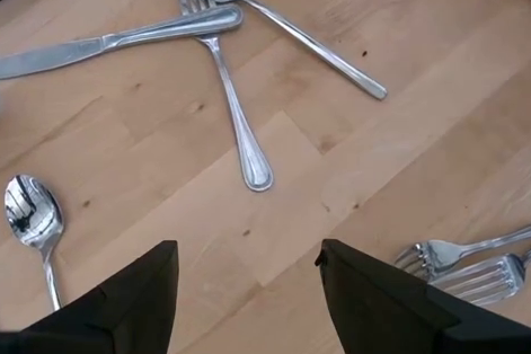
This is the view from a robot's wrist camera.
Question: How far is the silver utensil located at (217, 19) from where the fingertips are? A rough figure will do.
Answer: The distance separating the silver utensil located at (217, 19) from the fingertips is 238 mm.

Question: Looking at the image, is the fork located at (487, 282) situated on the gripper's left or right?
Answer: In this image, the fork located at (487, 282) sits on the gripper's right.

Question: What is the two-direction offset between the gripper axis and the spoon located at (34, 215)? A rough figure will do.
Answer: The alignment correction needed for the spoon located at (34, 215) in the end effector's frame is 134 mm to the left and 43 mm down.

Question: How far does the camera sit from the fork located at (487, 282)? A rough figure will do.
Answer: The camera is separated from the fork located at (487, 282) by 260 mm.

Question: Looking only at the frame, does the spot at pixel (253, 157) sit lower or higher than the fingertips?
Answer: In the frame, the spot at pixel (253, 157) appears higher than the fingertips.

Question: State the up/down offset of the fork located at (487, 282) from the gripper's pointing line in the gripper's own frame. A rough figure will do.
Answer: The vertical component of the fork located at (487, 282)'s offset from the gripper axis, in the wrist image, is 92 mm down.

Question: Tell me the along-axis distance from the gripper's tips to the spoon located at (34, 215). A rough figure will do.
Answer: Counting only the direction the gripper points, the spoon located at (34, 215) is ahead of the jaw tips by 133 mm.

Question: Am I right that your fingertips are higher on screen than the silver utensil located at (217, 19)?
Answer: No.

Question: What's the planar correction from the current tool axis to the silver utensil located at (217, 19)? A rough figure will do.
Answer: Aligning the claw with the silver utensil located at (217, 19) in the gripper frame takes 8 mm to the left and 88 mm up.

